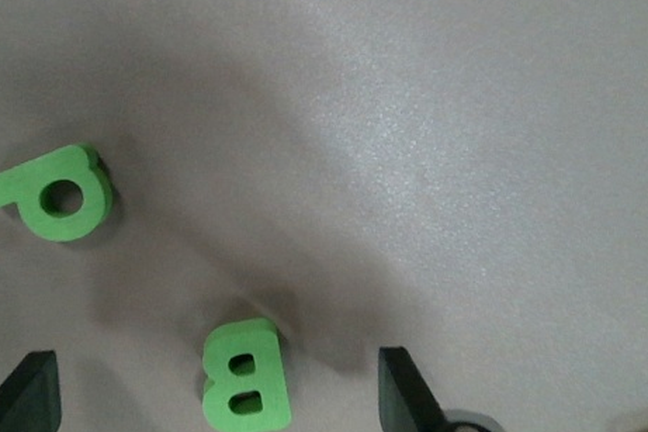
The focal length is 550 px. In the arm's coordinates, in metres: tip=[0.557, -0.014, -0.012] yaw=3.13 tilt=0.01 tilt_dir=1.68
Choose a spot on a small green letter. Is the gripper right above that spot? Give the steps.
Small green letter: at (245, 391)
Where the gripper would land: (220, 359)
Error right in the image ≈ 0.007 m
Error up in the image ≈ -0.004 m
Image right, in the arm's axes = (cos(yaw), sin(yaw)) = (cos(3.13), sin(3.13)) = (-1.000, 0.012)
Image up, in the arm's axes = (-sin(yaw), cos(yaw)) = (-0.012, -1.000)
Move = error right × image right + error up × image up = 0.007 × (-1.000, 0.012) + (-0.004) × (-0.012, -1.000) = (-0.007, 0.004) m
Target = tip + move = (0.557, -0.014) + (-0.007, 0.004) = (0.550, -0.010) m
Distance to move = √((-0.007)² + 0.004²) = 0.008 m
Lined up (within 0.02 m)? 0.008 < 0.02, so yes
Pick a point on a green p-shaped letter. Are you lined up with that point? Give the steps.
Green p-shaped letter: at (23, 186)
Where the gripper would land: (220, 359)
Error right in the image ≈ -0.051 m
Error up in the image ≈ 0.055 m
Image right, in the arm's axes = (cos(yaw), sin(yaw)) = (cos(3.13), sin(3.13)) = (-1.000, 0.012)
Image up, in the arm's axes = (-sin(yaw), cos(yaw)) = (-0.012, -1.000)
Move = error right × image right + error up × image up = -0.051 × (-1.000, 0.012) + 0.055 × (-0.012, -1.000) = (0.050, -0.056) m
Target = tip + move = (0.557, -0.014) + (0.050, -0.056) = (0.607, -0.070) m
Distance to move = √(0.050² + (-0.056)²) = 0.075 m
Lined up (within 0.02 m)? 0.075 ≥ 0.02, so no
